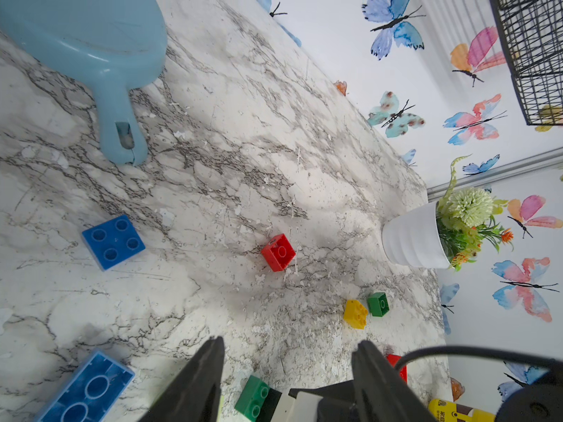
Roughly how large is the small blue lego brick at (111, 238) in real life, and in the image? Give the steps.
Physical size: about 3.1 cm
Opposite edges: (103, 223), (124, 260)
Size in pixels = sqrt((124 - 103)^2 + (260 - 223)^2) = 43 px
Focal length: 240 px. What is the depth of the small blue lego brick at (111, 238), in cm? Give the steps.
Depth = focal length * physical size / size in pixels = 240 * 3.1 / 43 = 17.3 cm
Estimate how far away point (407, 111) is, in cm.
56.5
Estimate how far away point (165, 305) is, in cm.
21.8
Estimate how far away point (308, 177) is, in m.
0.393
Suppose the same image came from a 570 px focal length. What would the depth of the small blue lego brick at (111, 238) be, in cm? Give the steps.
Depth = focal length * physical size / size in pixels = 570 * 3.1 / 43 = 41.1 cm
